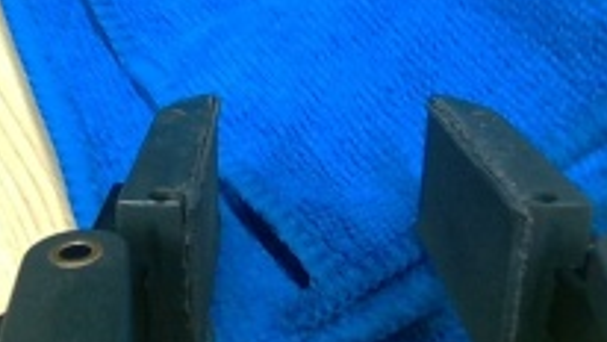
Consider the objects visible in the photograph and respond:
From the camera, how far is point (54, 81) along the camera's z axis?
12.9 centimetres

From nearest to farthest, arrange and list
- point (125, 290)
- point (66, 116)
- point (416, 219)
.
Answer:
point (125, 290)
point (416, 219)
point (66, 116)

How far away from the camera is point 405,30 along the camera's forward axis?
4.75 inches

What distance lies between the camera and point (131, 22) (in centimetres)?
13.5

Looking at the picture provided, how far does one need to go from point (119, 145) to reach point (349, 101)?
4.3cm

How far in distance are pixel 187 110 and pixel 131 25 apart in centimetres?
5.6

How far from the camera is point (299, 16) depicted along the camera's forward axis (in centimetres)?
12.9

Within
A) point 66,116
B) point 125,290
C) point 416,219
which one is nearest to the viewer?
point 125,290

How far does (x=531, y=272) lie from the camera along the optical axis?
0.231 ft

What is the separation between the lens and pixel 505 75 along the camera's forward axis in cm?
10.9

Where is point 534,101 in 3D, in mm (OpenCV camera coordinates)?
(37, -11, 104)

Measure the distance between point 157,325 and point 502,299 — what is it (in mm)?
38

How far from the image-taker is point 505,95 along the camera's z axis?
107mm

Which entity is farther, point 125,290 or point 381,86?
point 381,86

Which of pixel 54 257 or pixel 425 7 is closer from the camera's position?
pixel 54 257

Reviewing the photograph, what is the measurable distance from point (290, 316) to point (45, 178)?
0.208 ft

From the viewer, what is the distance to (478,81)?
0.110m

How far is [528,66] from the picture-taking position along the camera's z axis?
0.353 ft

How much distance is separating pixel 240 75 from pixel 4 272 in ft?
0.197

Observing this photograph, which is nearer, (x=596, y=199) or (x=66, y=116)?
(x=596, y=199)

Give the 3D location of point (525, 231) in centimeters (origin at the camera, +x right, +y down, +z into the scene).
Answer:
(2.3, 0.6, 6.9)

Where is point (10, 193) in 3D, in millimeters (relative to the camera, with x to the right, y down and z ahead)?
(-61, 5, 131)

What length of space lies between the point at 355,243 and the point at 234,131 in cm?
3.1
